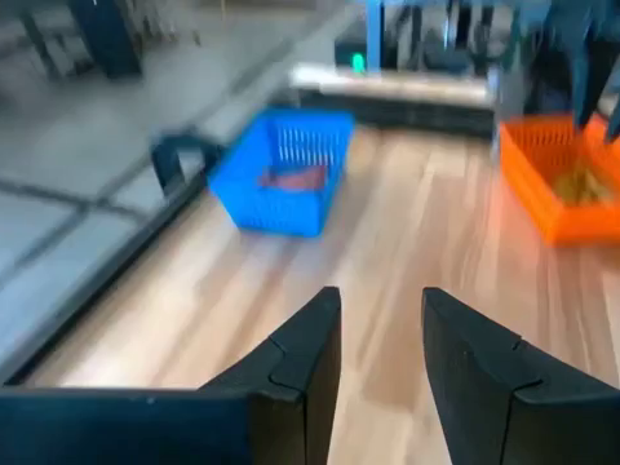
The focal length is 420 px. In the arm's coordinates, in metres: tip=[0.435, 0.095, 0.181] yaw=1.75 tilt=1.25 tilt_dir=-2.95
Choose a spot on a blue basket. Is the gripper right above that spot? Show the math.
Blue basket: at (283, 168)
Spot straight below the gripper: below the image
Error right in the image ≈ -0.097 m
Error up in the image ≈ 0.372 m
Image right, in the arm's axes = (cos(yaw), sin(yaw)) = (cos(1.75), sin(1.75)) = (-0.178, 0.984)
Image up, in the arm's axes = (-sin(yaw), cos(yaw)) = (-0.984, -0.178)
Move = error right · image right + error up · image up = -0.097 · (-0.178, 0.984) + 0.372 · (-0.984, -0.178) = (-0.349, -0.162) m
Target = tip + move = (0.435, 0.095) + (-0.349, -0.162) = (0.086, -0.067) m
Distance to move = √((-0.349)² + (-0.162)²) = 0.385 m
Lined up (within 0.02 m)? 0.385 ≥ 0.02, so no
